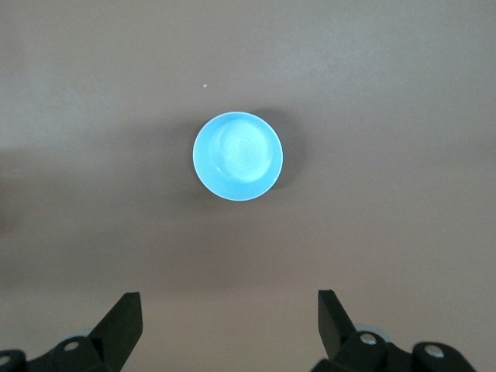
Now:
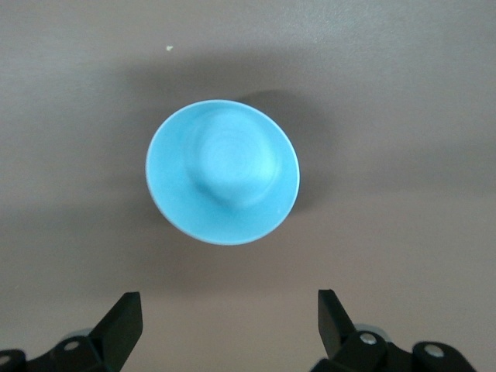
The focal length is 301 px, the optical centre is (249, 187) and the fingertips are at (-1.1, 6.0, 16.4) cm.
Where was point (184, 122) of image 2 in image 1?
[214, 127]
